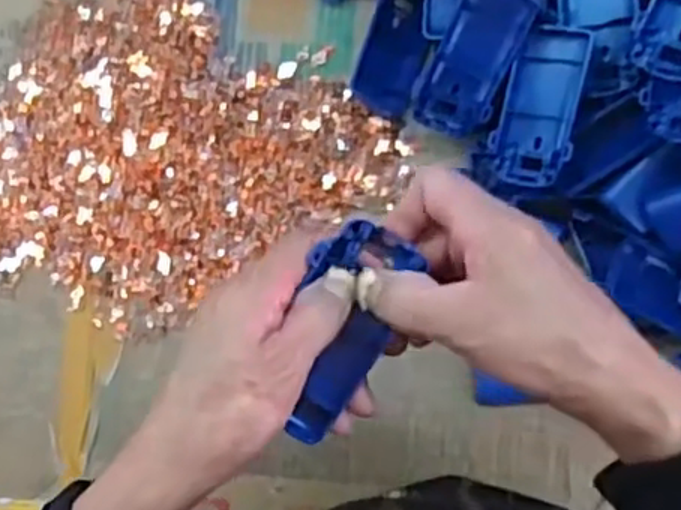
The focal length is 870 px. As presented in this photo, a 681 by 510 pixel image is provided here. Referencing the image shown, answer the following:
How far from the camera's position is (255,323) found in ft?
1.12

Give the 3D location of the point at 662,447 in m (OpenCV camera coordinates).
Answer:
(0.116, 0.071, 0.325)

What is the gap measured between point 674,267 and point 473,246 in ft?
0.90

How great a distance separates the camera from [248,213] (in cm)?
60.8

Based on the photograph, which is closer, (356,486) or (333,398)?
(333,398)

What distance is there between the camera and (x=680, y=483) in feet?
1.08

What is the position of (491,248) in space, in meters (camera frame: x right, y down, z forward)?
(0.057, -0.002, 0.341)

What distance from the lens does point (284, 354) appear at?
341 mm

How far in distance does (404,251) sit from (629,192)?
246 mm

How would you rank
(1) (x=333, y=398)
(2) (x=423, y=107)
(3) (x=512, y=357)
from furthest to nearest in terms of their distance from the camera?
(2) (x=423, y=107) → (1) (x=333, y=398) → (3) (x=512, y=357)

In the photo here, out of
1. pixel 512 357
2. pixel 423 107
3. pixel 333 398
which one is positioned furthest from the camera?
pixel 423 107

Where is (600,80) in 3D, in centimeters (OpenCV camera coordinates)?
(16.0, -10.7, 56.6)

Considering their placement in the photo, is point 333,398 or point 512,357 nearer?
point 512,357

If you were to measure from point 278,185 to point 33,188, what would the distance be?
0.18m

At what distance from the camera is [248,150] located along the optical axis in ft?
2.00

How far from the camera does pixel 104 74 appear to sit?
624 mm

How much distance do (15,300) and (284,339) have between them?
35.1cm

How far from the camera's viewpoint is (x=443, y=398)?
23.50 inches

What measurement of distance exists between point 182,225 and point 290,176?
0.08m

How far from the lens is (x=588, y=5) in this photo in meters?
0.56

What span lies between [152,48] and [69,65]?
0.209 feet

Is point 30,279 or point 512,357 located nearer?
point 512,357

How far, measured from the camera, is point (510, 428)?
1.940ft
